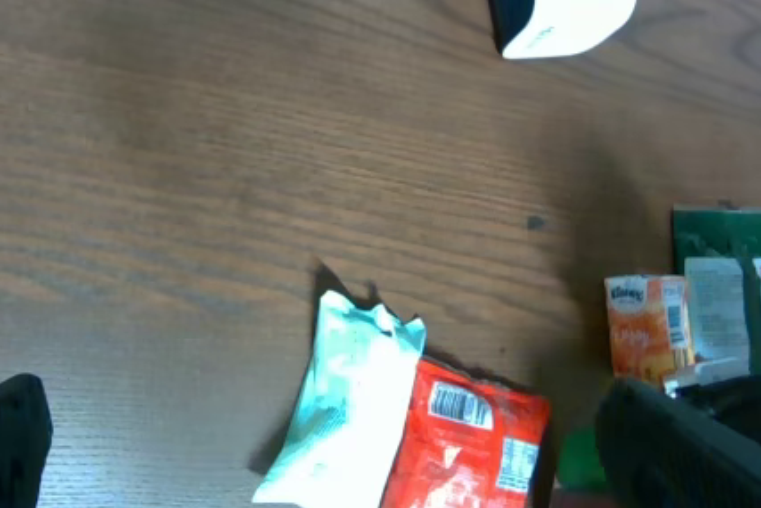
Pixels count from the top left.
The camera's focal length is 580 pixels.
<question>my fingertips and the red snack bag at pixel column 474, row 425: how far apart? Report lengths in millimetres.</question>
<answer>304 millimetres</answer>
